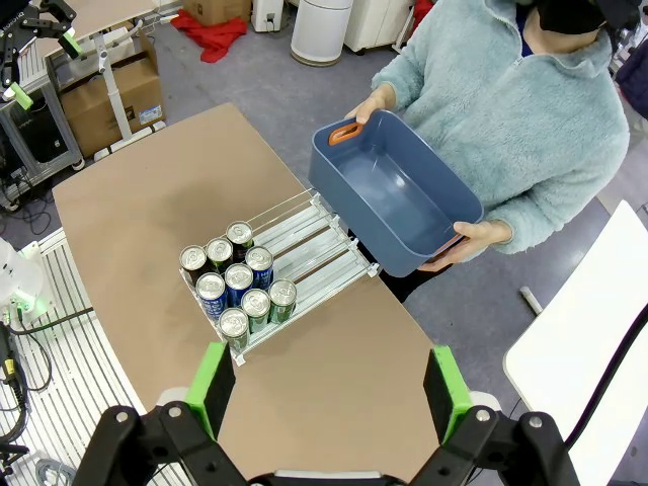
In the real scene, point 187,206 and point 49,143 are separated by 1.48 metres, point to point.
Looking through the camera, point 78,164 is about 1.74 metres away.
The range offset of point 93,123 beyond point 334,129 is 1.03 metres.
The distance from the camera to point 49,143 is 1.56 metres.
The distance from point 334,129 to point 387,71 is 0.26 metres.
